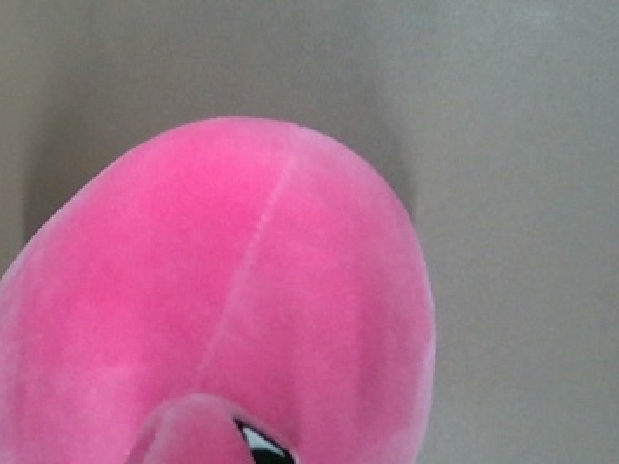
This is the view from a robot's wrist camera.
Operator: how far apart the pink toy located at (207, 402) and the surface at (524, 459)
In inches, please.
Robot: A string stretched from the pink toy located at (207, 402) to the surface at (524, 459) would measure 8.4 in.
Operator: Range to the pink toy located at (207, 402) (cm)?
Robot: The distance between the lens and the pink toy located at (207, 402) is 12.5 cm.
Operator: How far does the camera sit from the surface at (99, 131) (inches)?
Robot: In camera coordinates, the surface at (99, 131) has a depth of 11.0 in.
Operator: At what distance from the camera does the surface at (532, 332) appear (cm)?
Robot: The distance from the camera to the surface at (532, 332) is 28.5 cm.
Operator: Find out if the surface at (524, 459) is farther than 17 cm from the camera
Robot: yes
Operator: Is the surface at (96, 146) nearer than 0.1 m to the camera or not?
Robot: no
